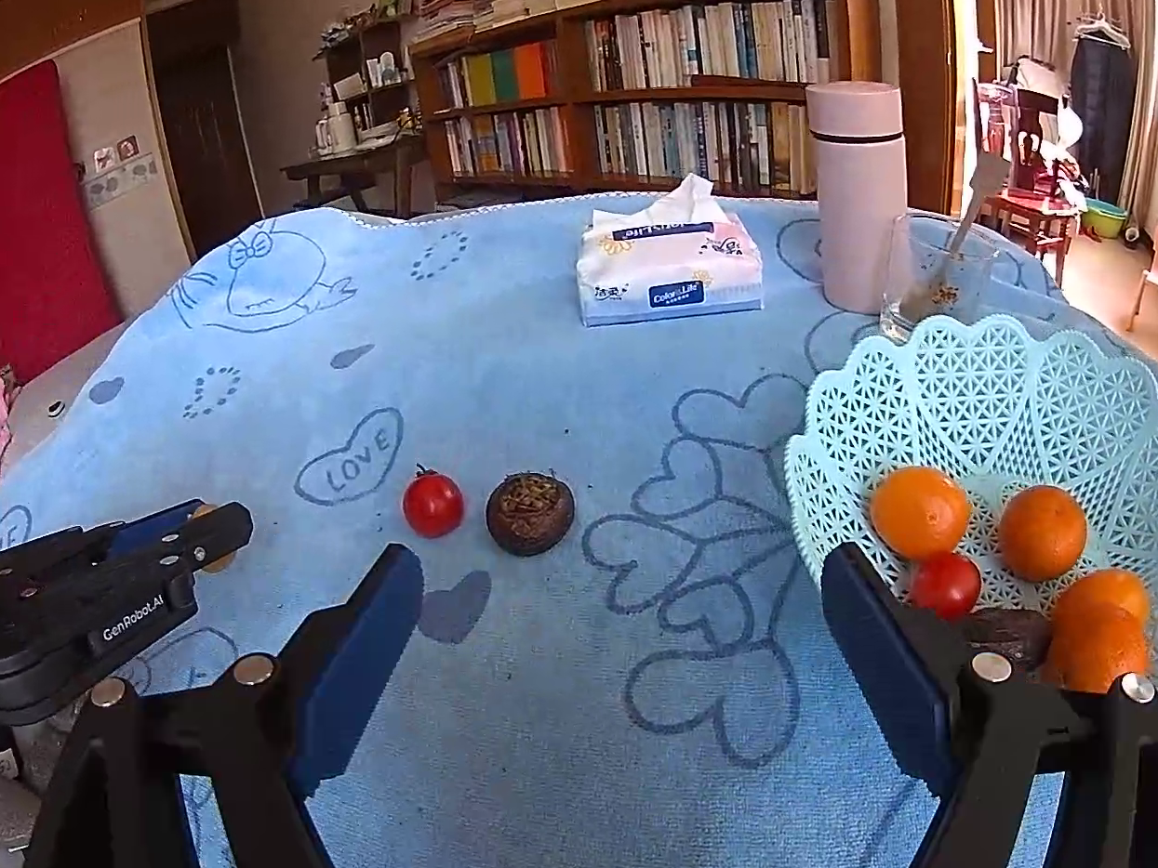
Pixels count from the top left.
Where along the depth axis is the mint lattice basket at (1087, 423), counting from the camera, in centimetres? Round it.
21
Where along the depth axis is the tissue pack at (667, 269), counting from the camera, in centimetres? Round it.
37
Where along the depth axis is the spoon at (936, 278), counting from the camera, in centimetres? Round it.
30
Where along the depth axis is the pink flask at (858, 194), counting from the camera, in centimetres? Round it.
33
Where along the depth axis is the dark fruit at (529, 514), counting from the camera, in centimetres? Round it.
24
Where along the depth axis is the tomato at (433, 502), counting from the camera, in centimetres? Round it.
25
